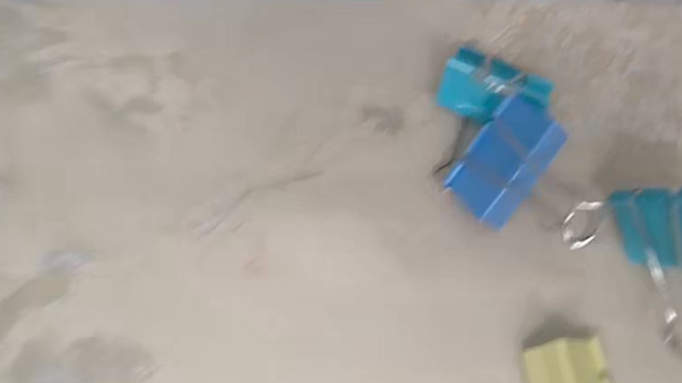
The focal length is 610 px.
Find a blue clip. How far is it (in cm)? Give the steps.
Pixel: (505, 159)
Endpoints: (474, 137), (537, 181)
Apparent span = √((537 − 474)² + (181 − 137)²) = 77 px
Physical span ≈ 3.4 cm
Depth = focal length × physical span ÷ apparent span = 610 × 3.4 ÷ 77 = 26.9 cm
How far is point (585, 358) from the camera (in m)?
0.26
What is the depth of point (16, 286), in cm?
27.8
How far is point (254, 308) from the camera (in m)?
0.28
